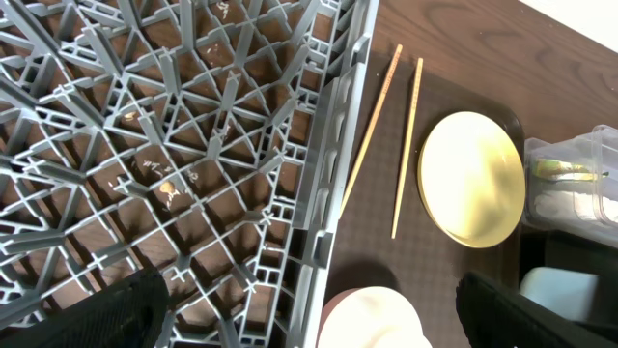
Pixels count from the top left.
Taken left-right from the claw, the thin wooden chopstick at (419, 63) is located 14.5 cm to the right.
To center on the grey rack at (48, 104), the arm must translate left.
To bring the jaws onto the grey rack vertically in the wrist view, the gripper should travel 0.5 cm up.
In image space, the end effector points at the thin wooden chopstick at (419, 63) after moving up.
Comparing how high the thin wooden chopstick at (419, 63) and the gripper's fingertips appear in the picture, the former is higher.
